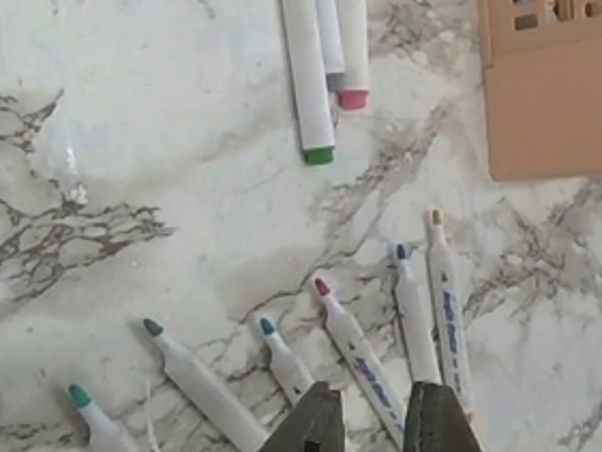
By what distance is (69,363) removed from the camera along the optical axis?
0.27m

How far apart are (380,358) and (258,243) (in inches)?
3.65

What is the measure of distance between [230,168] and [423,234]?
13.1 cm

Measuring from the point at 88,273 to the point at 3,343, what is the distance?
3.5 centimetres

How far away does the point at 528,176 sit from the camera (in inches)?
18.03

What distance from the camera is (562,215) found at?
54.5 centimetres

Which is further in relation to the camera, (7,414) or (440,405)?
(7,414)

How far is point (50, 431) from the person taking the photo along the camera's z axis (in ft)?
0.86

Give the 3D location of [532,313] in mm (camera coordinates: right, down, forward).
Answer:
(144, 54, 507)

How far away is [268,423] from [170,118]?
121mm

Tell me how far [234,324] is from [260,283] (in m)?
0.02

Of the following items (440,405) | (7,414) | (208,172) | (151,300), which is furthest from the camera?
(208,172)

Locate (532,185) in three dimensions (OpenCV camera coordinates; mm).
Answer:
(144, -25, 512)

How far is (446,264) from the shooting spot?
1.381 ft

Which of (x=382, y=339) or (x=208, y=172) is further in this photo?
(x=382, y=339)

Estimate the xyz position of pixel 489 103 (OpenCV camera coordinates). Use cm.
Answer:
(10.6, -6.8, 46.8)

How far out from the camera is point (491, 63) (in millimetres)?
466

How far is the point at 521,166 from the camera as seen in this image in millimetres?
459

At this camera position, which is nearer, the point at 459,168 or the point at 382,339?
the point at 382,339

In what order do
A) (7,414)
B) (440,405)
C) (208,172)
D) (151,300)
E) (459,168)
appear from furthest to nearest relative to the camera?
(459,168) → (208,172) → (151,300) → (7,414) → (440,405)

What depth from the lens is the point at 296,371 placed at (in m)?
0.33

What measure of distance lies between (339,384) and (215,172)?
0.363 ft

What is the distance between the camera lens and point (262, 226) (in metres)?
0.33
